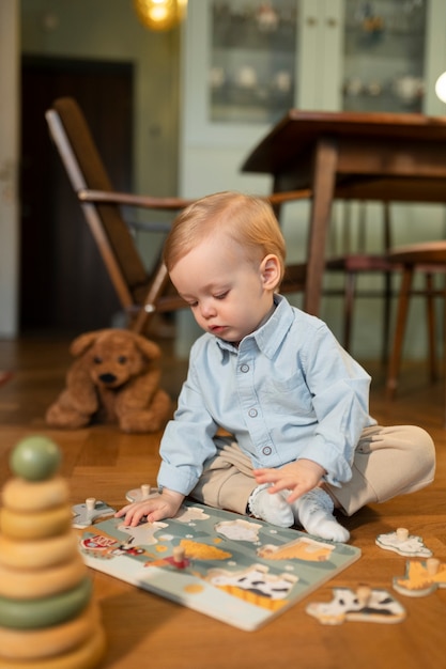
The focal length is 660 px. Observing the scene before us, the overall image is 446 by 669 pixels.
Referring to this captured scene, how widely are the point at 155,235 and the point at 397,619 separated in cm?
497

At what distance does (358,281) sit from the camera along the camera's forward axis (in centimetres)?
346

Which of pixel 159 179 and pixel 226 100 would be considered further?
pixel 159 179

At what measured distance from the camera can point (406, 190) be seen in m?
2.49

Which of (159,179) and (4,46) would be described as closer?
(4,46)

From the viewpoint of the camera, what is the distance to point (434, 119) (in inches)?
67.3

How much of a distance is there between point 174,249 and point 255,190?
250 cm

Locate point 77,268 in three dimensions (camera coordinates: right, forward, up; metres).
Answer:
(-1.25, 5.68, 0.57)

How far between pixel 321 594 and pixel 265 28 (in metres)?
3.31

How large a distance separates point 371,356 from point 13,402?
201cm

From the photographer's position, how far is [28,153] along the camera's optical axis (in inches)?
215

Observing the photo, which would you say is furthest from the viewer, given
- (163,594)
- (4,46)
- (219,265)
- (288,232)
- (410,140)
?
(4,46)

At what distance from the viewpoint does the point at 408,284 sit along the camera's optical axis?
88.3 inches

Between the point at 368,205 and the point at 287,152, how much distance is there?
1345 millimetres

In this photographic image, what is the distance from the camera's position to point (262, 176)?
338 cm

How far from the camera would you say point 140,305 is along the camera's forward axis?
6.41ft

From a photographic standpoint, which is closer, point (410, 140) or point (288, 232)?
point (410, 140)

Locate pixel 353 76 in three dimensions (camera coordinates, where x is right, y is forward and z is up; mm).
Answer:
(684, 3461, 1354)

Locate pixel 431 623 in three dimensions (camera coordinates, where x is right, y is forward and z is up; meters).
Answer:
(0.23, 0.72, -0.31)

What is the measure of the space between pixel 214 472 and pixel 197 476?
0.06 meters

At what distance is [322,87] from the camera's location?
337 centimetres

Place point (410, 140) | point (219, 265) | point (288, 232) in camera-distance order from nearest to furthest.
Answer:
point (219, 265) < point (410, 140) < point (288, 232)

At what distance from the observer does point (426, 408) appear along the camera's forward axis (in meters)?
2.05
